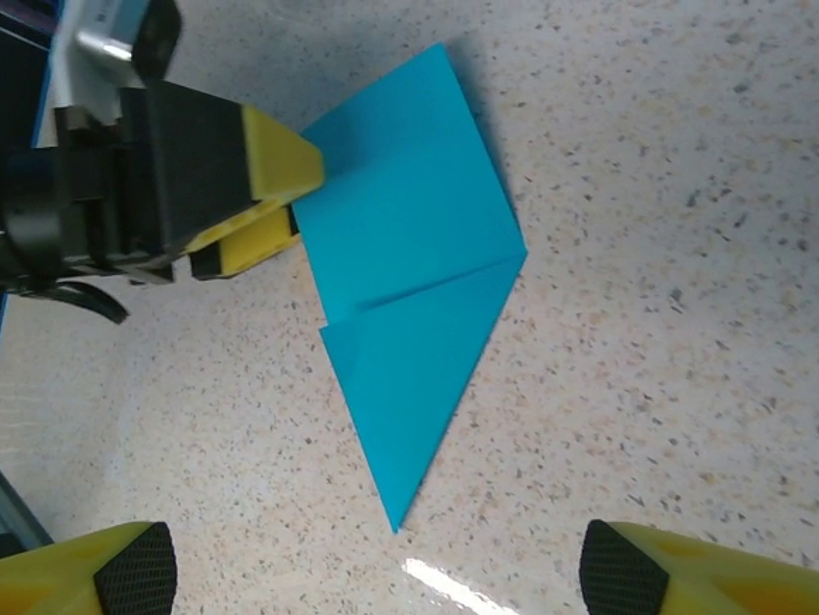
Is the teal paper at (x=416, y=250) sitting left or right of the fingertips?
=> right
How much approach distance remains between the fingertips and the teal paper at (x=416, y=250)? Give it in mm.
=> 167
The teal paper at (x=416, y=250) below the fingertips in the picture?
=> no
